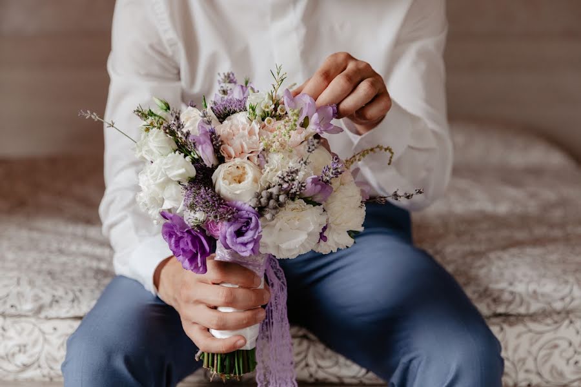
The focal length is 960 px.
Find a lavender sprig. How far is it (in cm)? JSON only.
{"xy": [99, 119], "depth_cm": 94.8}
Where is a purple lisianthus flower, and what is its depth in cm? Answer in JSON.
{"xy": [187, 243], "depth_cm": 92.9}
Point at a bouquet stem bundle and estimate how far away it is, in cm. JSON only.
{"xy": [230, 363], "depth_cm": 102.3}
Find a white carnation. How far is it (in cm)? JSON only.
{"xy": [343, 215], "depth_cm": 94.9}
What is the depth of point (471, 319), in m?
1.087
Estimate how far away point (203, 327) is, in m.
1.022
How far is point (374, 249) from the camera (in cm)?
119.3
